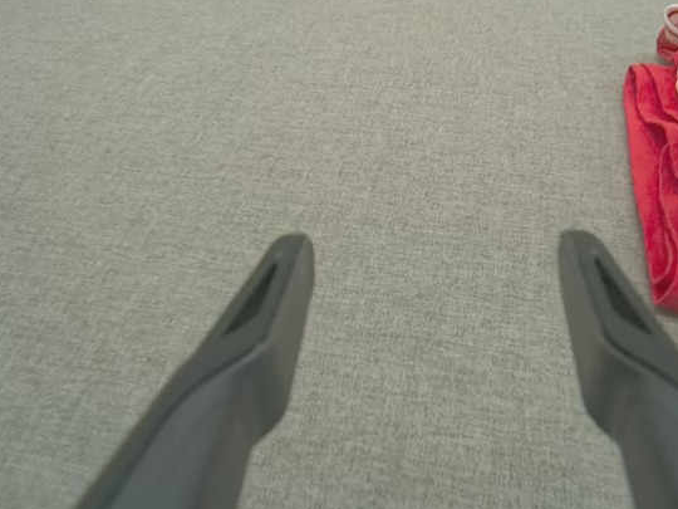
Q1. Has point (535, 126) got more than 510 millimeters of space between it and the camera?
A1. No.

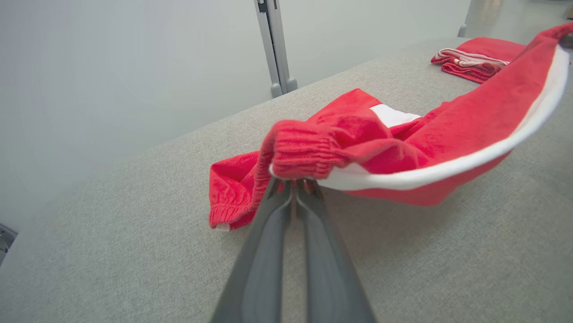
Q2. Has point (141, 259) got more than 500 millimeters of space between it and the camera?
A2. No.

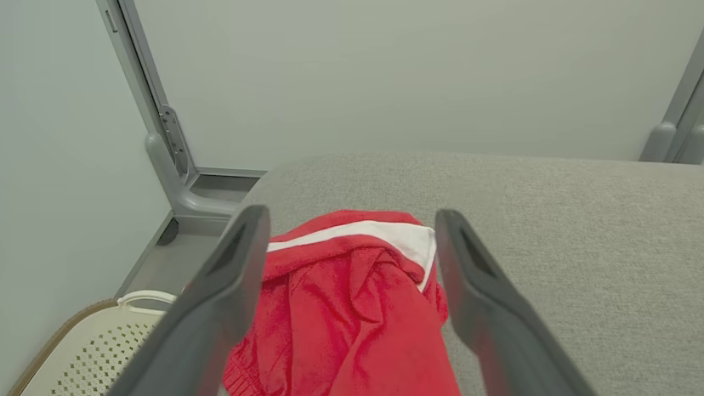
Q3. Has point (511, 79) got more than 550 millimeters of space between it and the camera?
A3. Yes.

